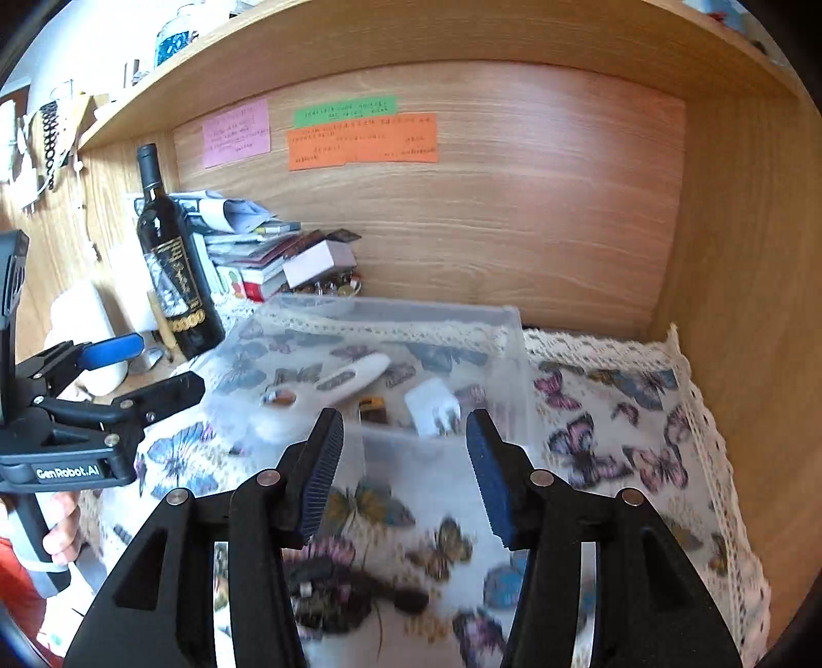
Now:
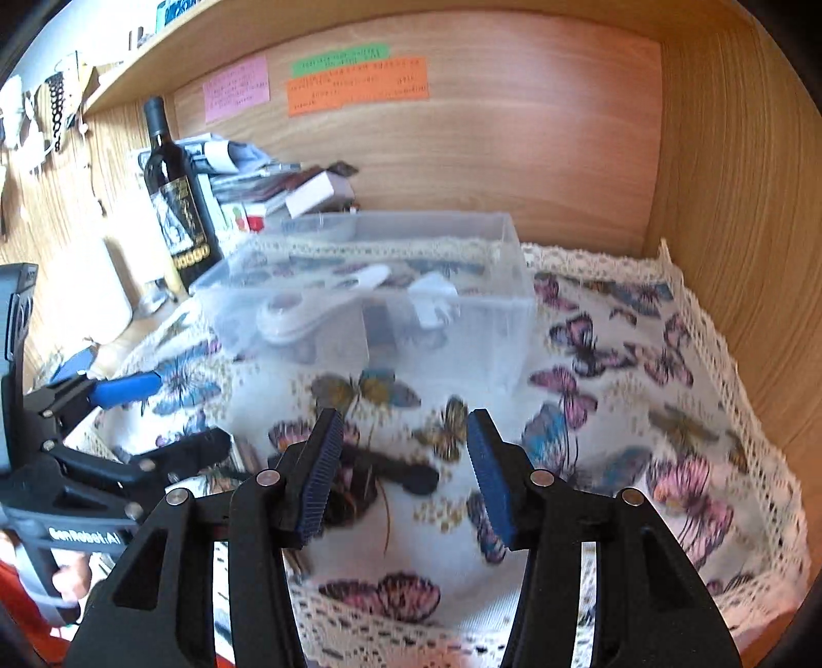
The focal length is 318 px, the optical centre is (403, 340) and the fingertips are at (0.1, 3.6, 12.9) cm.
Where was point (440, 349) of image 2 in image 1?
[437, 462]
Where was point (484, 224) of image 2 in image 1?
[489, 315]
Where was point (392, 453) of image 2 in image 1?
[386, 574]
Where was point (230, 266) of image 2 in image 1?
[226, 333]
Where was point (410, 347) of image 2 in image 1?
[407, 459]
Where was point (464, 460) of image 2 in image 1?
[453, 580]
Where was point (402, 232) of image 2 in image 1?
[403, 315]
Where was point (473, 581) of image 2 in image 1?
out of view
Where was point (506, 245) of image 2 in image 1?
[510, 334]
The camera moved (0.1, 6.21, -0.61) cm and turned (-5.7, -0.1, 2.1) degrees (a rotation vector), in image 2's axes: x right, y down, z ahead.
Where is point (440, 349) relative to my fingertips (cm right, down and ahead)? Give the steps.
Match in image 1: (437, 462)
Lens distortion: too large to triangulate
Estimated depth ≈ 20.5 cm
Right of the camera = (x - centre x) · depth / focal length = (440 - 403) · 20.5 / 318 = 2.4 cm
Down from the camera = (y - centre y) · depth / focal length = (349 - 340) · 20.5 / 318 = 0.6 cm
Offset = (right, down, depth) - fingertips = (2.4, 0.6, 20.5) - (0.1, 3.6, 12.9) = (2.3, -3.0, 7.6) cm
If I closed now, would that point be between the fingertips? no
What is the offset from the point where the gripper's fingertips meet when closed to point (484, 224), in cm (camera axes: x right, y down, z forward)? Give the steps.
Match in image 1: (489, 315)
Lens distortion: too large to triangulate
Estimated depth ≈ 29.9 cm
Right of the camera ≈ 8.2 cm
Down from the camera ≈ -11.7 cm
Offset = (right, down, depth) - fingertips = (8.2, -11.7, 29.9) - (0.1, 3.6, 12.9) = (8.1, -15.3, 17.0) cm
If I closed now, would that point be between the fingertips? no
